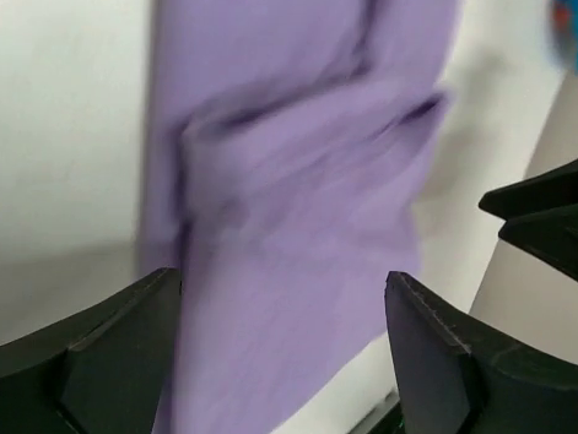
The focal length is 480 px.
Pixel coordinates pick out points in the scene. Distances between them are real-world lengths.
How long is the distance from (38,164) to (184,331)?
0.310 feet

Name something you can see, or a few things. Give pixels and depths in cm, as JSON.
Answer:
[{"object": "lavender t-shirt", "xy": [282, 173], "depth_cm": 21.1}]

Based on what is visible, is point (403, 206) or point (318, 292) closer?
point (318, 292)

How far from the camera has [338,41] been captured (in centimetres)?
21.6

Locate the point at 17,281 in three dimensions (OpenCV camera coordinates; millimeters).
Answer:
(-79, 19, 140)

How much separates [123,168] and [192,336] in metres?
0.08

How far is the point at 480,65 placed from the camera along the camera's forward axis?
370mm

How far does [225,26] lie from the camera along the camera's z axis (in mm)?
163

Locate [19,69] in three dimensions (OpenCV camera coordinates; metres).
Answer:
(-0.066, -0.036, 0.119)

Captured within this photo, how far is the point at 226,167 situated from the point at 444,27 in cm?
18.6

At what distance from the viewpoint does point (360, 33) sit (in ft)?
0.75

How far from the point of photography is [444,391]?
0.09 m

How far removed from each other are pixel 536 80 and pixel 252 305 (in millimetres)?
472

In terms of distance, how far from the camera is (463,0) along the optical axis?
301 millimetres

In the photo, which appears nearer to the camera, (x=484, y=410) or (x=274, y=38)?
(x=484, y=410)

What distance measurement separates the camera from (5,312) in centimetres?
14.0

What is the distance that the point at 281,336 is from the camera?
0.27m

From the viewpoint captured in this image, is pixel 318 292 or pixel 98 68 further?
pixel 318 292
